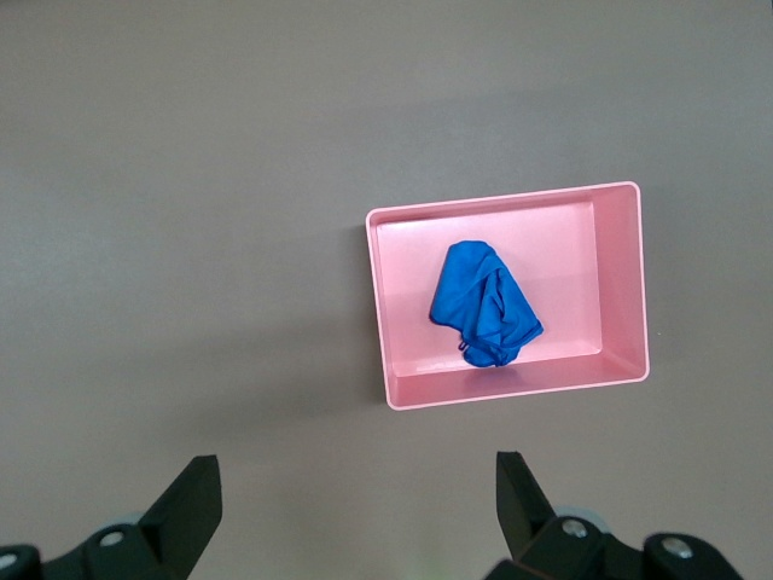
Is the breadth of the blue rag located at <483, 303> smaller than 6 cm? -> no
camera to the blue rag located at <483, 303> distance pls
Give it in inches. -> About 23.6 in.
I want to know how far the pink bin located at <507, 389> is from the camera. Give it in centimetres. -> Somewhere near 57.8 cm.
